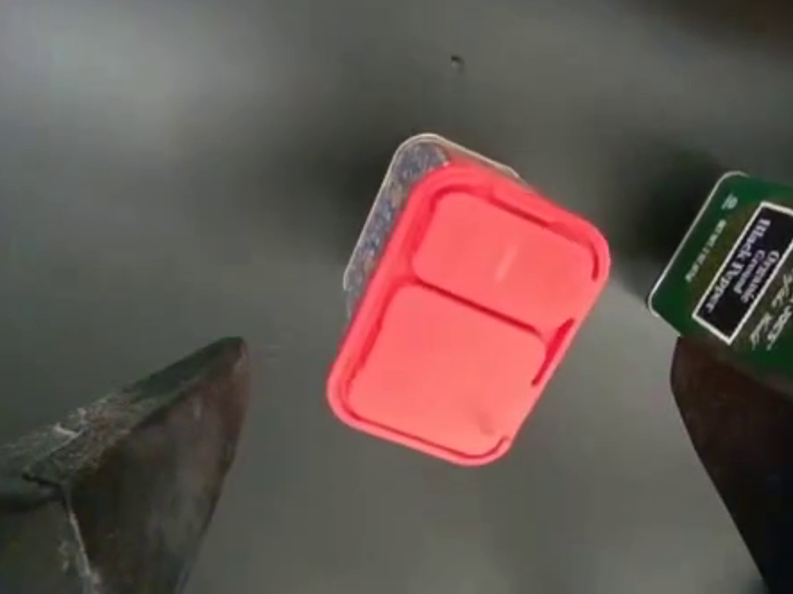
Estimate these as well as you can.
Determine the left-right offset of the green tin near (772, 271) from the fingertips. Use centimeters. 9.1 cm right
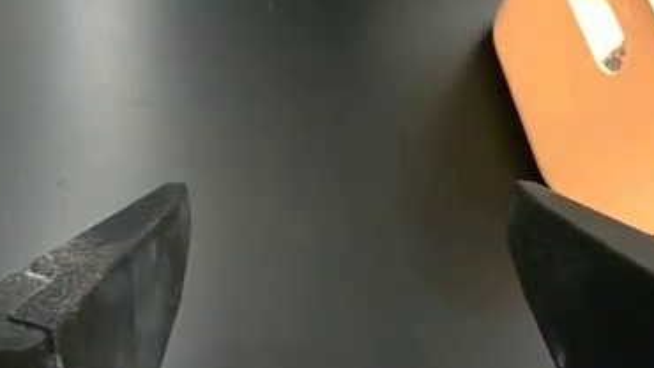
Determine the left-right offset of the yellow bin near (630, 137) from the fingertips. Use centimeters. 11.8 cm right
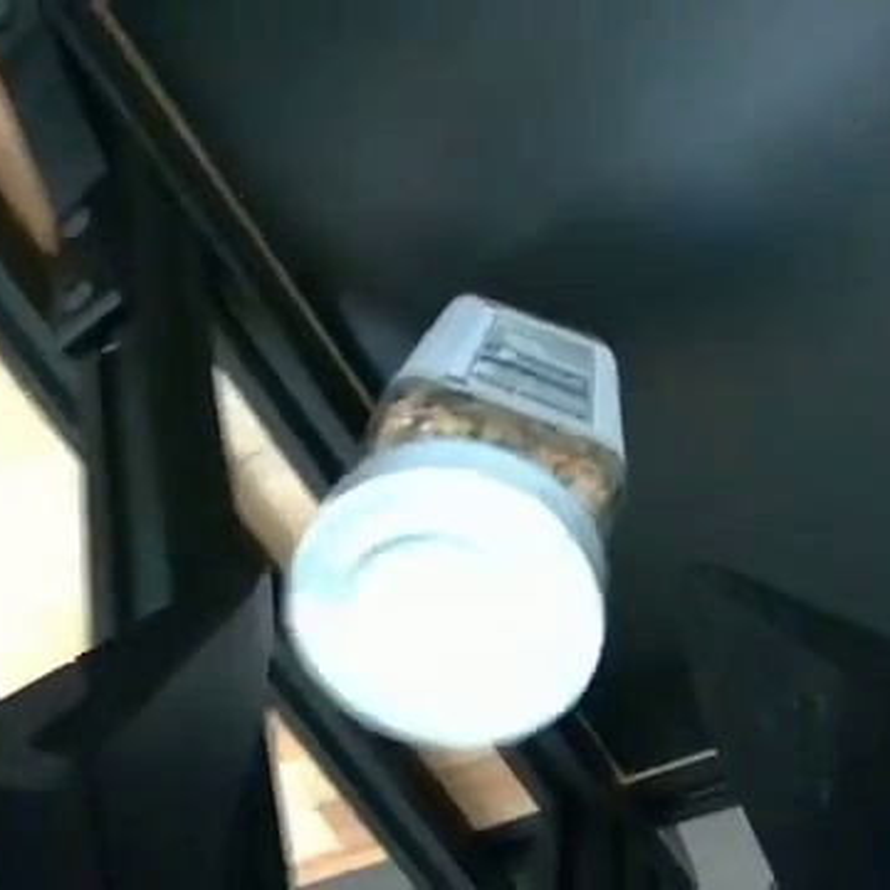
Determine the left-right offset of the white round lid near (448, 616) from the fingertips. Use centimeters. 0.4 cm left
